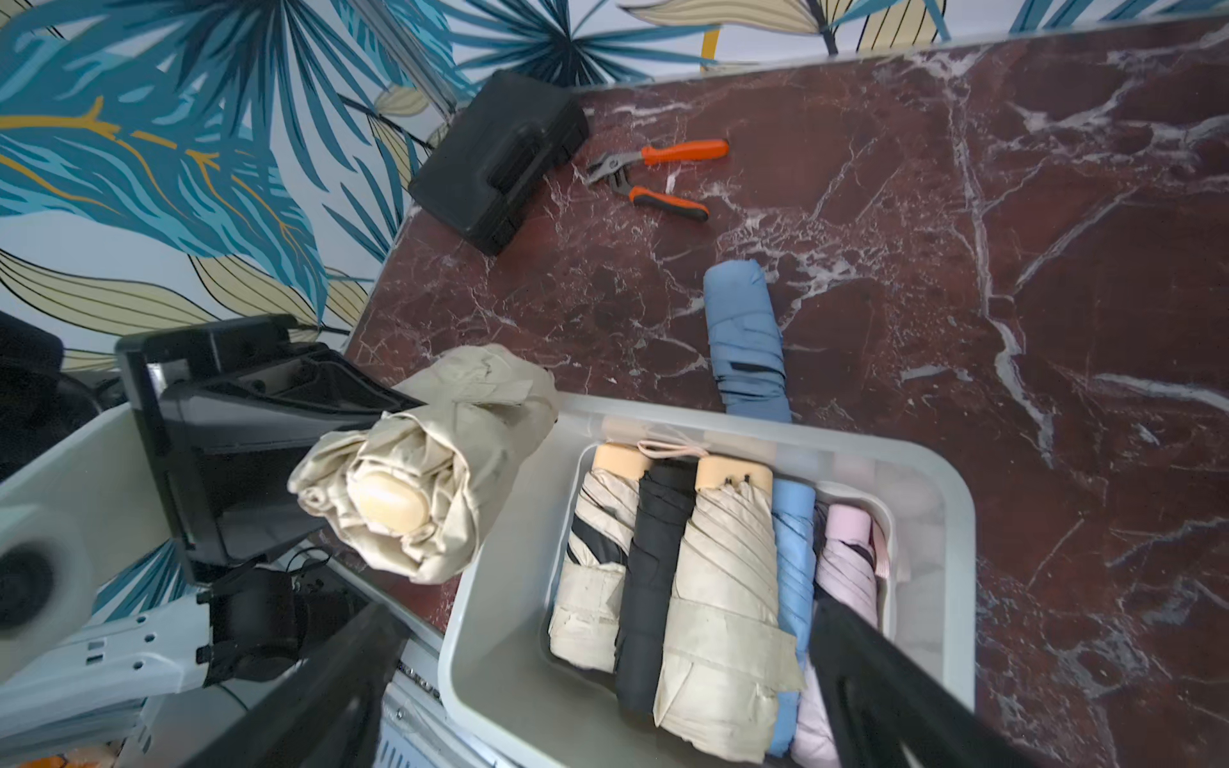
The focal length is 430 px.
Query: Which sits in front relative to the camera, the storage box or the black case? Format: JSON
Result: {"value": "storage box"}
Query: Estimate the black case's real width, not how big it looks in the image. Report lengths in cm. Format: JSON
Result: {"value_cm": 23.4}
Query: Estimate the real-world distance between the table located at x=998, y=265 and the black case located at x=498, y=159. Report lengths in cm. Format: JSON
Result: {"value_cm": 56.6}
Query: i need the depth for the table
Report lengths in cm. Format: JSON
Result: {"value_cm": 37.2}
